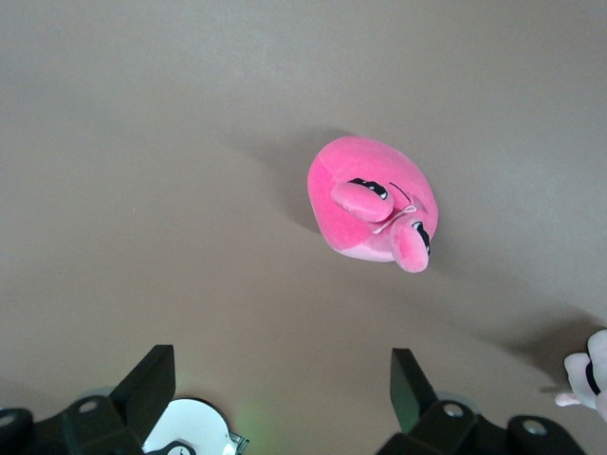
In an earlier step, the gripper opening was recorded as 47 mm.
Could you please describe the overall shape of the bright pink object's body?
Rounded, like a ball

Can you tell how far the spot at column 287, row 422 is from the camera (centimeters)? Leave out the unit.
64.9

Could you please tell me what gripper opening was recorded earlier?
47 mm

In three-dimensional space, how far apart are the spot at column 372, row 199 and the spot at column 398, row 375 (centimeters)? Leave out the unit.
22.5

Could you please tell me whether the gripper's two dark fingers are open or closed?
The two dark fingers are open, with a wide gap between them.

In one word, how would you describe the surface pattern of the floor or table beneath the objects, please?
Plain

